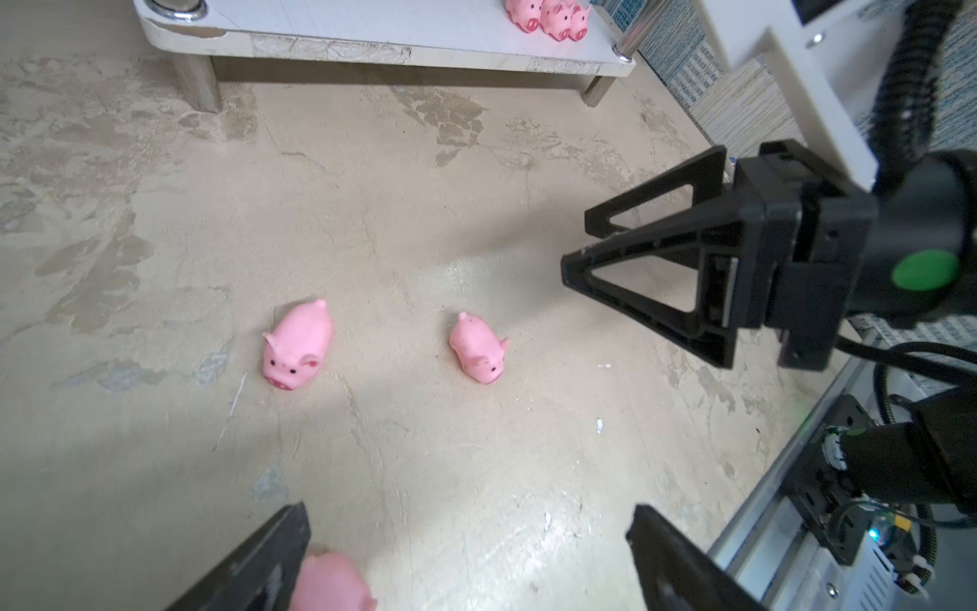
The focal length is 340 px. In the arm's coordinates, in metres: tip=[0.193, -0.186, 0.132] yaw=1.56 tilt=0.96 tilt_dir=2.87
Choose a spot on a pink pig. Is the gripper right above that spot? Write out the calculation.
Pink pig: pixel (296, 349)
Where the gripper would land: (391, 482)
Gap right in the image ~ -0.061 m
Gap up in the image ~ 0.063 m
Image right, in the arm's axes = (cos(yaw), sin(yaw)) = (cos(1.56), sin(1.56)) = (0.011, 1.000)
Image up, in the arm's axes = (-sin(yaw), cos(yaw)) = (-1.000, 0.011)
Move = gap right * image right + gap up * image up = -0.061 * (0.011, 1.000) + 0.063 * (-1.000, 0.011) = (-0.064, -0.060) m
New position = tip + move = (0.193, -0.186) + (-0.064, -0.060) = (0.129, -0.246) m
Length of the move = sqrt((-0.064)**2 + (-0.060)**2) = 0.088 m
Lined up (within 0.02 m)? 0.088 >= 0.02, so no
